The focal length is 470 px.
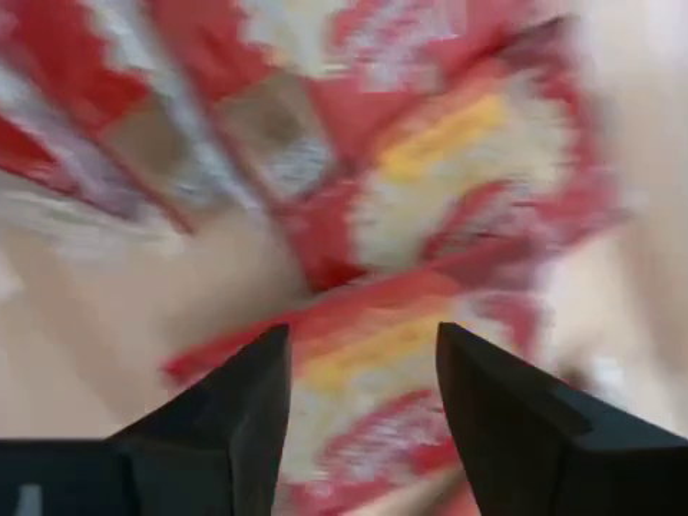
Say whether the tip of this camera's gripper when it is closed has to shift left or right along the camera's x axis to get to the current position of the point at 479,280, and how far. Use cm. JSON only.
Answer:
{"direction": "right", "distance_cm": 5.0}

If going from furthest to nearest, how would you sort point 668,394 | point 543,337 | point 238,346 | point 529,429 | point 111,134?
point 668,394 > point 543,337 > point 238,346 > point 111,134 > point 529,429

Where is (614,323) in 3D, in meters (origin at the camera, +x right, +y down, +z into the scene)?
(0.153, 0.037, 0.270)

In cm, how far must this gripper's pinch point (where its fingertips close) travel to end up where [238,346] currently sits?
7.6

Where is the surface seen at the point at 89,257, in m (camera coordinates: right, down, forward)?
(-0.092, 0.000, 0.166)

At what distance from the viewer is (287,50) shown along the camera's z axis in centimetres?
15.3

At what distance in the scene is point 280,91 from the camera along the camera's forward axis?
0.15m

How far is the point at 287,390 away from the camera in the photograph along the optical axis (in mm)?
95

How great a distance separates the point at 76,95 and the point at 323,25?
0.08 m

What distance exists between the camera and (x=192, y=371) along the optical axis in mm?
167

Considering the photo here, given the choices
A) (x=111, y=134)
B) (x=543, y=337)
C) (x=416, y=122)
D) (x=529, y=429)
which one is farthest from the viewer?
(x=543, y=337)

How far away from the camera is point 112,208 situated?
0.16m

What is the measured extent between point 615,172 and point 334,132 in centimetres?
17.1

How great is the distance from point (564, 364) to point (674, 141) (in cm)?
14.1

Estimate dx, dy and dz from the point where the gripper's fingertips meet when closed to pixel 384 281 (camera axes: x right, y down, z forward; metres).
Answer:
(0.009, -0.010, 0.076)

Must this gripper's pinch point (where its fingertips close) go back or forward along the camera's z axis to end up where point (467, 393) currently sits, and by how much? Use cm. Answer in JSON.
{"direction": "back", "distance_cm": 2.0}

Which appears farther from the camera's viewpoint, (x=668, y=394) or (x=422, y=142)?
(x=668, y=394)

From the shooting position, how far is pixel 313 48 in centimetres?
15.7

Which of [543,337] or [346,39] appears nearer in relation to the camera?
[346,39]

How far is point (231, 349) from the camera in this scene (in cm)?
16.8

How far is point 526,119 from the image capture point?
0.702 feet

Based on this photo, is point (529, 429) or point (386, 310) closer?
point (529, 429)

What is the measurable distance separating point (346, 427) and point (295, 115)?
12.4 cm

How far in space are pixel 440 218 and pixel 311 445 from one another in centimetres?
10.9

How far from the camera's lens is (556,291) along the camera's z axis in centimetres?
25.1

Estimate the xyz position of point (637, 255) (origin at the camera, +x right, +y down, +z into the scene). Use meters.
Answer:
(0.166, -0.001, 0.270)
